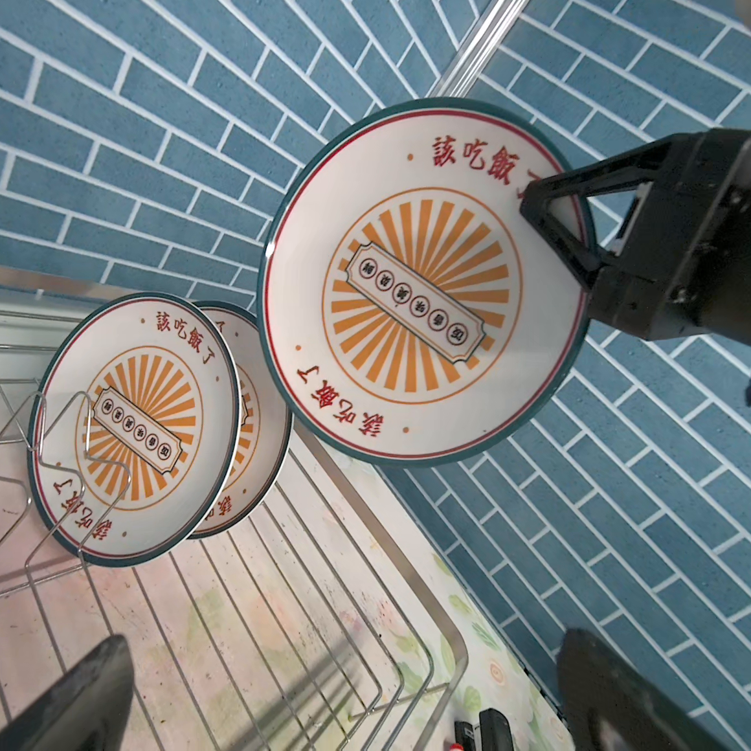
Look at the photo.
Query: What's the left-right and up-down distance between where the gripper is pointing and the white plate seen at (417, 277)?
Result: right by 0.049 m, up by 0.029 m
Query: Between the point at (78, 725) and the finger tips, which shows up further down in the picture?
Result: the point at (78, 725)
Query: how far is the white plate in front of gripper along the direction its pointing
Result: 0.209 m
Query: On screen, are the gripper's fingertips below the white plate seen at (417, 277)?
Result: yes
